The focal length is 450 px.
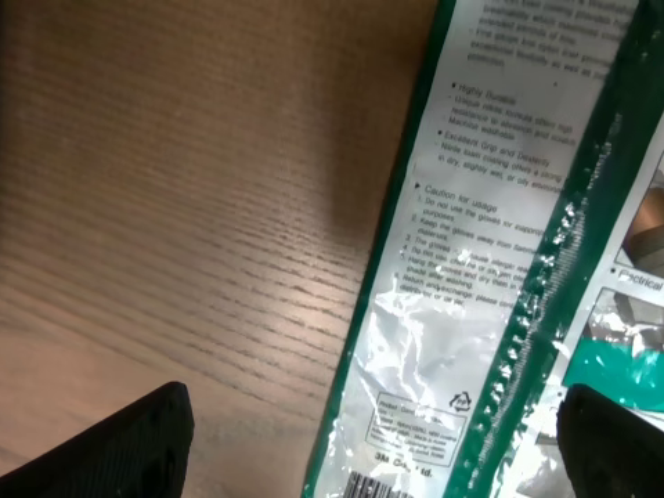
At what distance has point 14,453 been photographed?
220 millimetres

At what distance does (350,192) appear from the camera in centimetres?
16.4

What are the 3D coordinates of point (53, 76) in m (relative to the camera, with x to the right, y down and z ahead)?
(-0.102, -0.063, 0.174)

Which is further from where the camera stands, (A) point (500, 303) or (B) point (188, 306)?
(B) point (188, 306)

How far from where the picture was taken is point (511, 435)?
0.161 metres

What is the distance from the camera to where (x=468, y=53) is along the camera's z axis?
14.4cm

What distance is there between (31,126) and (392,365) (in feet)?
0.539

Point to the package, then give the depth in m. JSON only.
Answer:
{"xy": [548, 249], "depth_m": 0.145}

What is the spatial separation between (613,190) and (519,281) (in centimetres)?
4.2

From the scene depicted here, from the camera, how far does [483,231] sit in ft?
0.491

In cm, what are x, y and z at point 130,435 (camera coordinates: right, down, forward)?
(-3.5, 3.2, 8.0)

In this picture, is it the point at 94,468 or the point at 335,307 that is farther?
the point at 335,307

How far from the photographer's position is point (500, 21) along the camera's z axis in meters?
0.140

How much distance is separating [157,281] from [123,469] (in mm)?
116

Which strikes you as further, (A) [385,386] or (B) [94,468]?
(A) [385,386]

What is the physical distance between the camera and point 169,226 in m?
0.180

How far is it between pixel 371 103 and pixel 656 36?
90 mm

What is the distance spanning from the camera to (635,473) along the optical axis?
6.4cm
